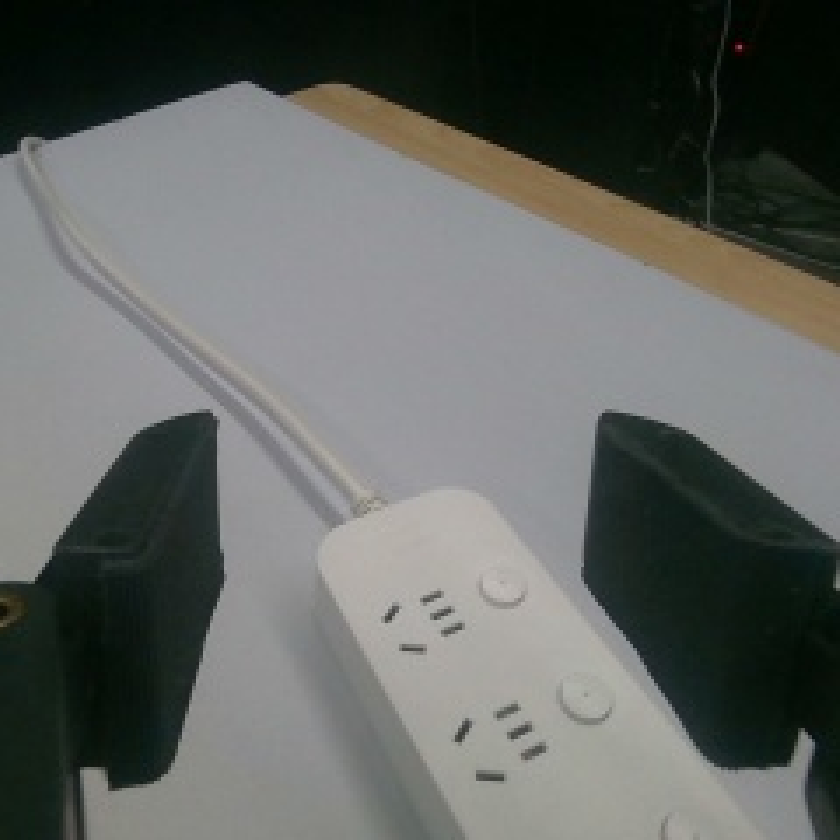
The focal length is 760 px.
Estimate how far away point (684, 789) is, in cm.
19.6
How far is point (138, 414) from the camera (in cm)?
35.0
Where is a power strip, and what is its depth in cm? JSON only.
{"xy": [537, 747], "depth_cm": 20.6}
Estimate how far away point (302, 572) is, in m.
0.287
